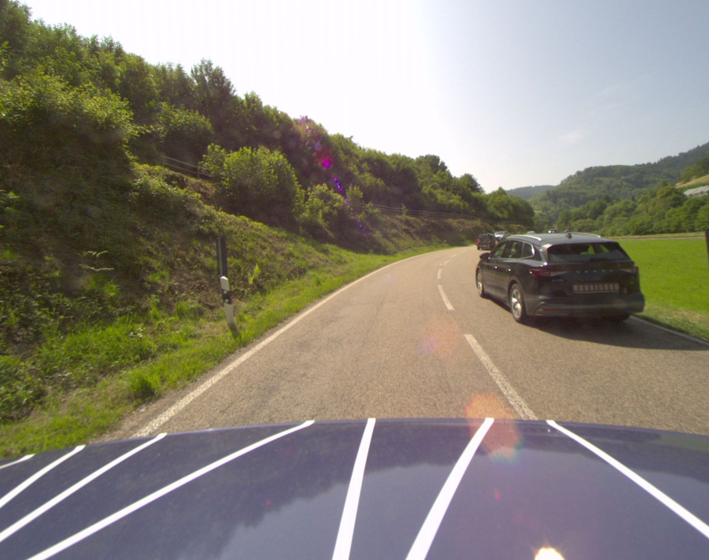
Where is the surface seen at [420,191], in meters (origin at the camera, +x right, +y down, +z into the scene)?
(11.03, -14.56, 55.32)

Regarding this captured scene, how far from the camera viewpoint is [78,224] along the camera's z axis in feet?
22.2

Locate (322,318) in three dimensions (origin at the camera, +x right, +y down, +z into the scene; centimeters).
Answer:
(-67, 81, 788)

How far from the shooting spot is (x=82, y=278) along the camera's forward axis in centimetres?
563

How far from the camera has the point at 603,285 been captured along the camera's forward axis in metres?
4.06

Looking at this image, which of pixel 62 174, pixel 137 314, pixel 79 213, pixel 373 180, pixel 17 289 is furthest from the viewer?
pixel 373 180

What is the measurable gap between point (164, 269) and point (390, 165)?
48.3 metres

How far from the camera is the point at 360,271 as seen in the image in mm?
16333

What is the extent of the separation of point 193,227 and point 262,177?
9144mm

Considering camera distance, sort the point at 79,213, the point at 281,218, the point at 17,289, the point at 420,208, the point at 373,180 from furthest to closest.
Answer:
1. the point at 420,208
2. the point at 373,180
3. the point at 281,218
4. the point at 79,213
5. the point at 17,289

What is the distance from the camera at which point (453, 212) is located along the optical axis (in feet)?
183

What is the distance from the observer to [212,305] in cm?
771

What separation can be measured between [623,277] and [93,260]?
26.7 ft

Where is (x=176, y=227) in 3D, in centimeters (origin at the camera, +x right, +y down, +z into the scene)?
(-455, -138, 916)

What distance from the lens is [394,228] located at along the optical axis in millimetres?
35732

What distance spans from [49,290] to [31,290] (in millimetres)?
245

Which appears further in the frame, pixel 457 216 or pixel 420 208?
pixel 457 216

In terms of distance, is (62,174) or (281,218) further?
(281,218)

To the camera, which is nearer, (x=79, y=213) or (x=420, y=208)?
(x=79, y=213)

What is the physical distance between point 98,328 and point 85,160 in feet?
16.2

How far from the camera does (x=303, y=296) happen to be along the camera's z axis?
1006 cm

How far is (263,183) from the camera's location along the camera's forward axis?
59.1 ft

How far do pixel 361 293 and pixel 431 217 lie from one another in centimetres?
4115
